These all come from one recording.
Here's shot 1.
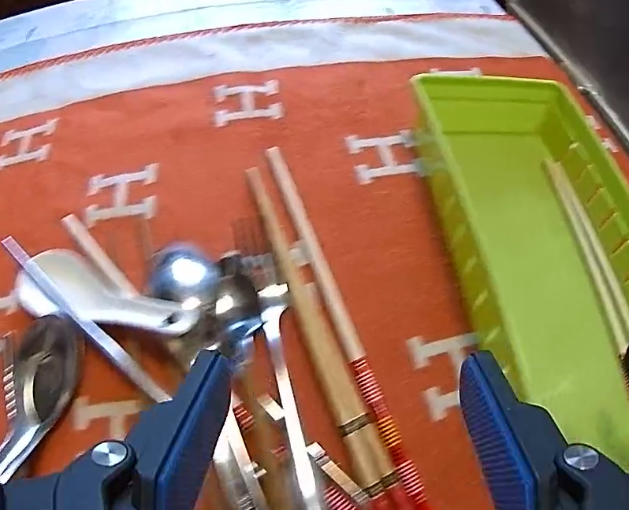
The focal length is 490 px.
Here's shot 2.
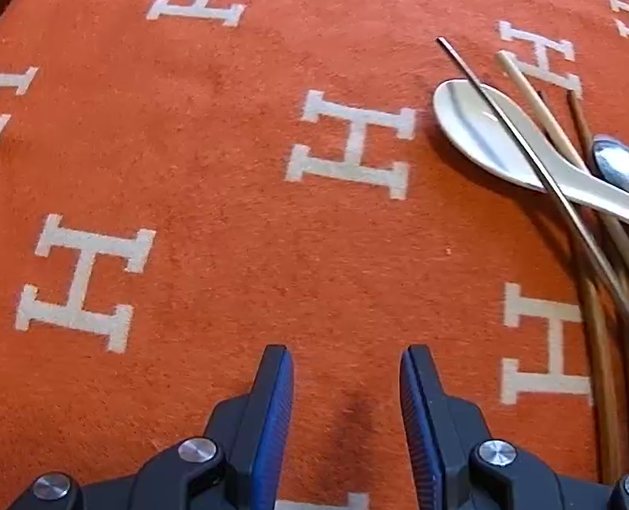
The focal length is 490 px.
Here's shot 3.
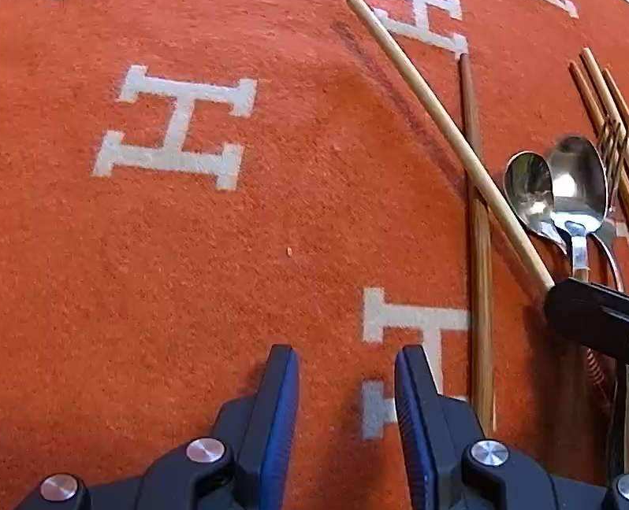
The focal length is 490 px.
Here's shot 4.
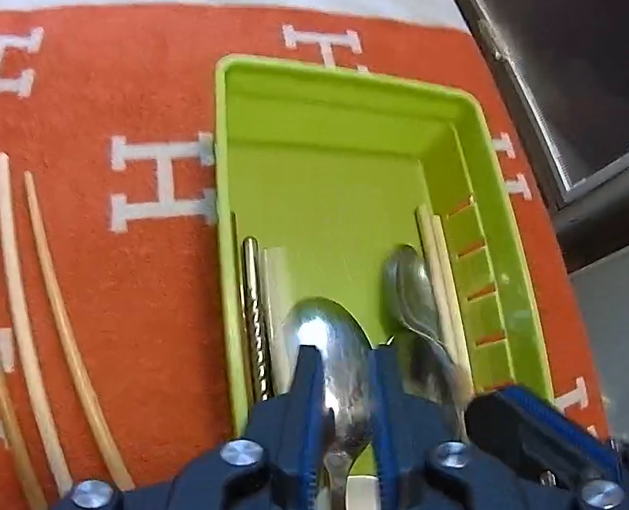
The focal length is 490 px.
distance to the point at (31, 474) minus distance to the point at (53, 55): -5.8 cm.
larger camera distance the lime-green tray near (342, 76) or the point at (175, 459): The lime-green tray near (342, 76).
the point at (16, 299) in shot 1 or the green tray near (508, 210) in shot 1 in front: The point at (16, 299) in shot 1.
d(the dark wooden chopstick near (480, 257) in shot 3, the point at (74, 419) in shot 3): 13.4 cm.
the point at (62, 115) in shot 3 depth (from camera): 14.1 cm.
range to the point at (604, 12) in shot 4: 49.6 cm.
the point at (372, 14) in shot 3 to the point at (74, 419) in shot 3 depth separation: 6.3 cm.
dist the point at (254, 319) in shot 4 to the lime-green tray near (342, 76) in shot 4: 10.0 cm.
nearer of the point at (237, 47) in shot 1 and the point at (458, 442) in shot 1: The point at (458, 442) in shot 1.
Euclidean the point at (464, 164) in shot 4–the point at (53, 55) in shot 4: 20.2 cm.
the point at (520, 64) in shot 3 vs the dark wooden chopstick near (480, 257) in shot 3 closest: The dark wooden chopstick near (480, 257) in shot 3.
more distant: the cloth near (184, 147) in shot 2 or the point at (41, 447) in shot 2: The cloth near (184, 147) in shot 2.
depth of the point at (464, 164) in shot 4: 21.1 cm.
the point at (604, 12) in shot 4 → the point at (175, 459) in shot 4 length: 67.2 cm.
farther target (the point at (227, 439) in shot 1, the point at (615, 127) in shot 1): The point at (615, 127) in shot 1.
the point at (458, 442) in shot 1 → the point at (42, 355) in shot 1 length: 21.3 cm.
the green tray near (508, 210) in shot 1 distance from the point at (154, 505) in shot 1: 27.6 cm.
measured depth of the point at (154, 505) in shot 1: 7.1 cm.
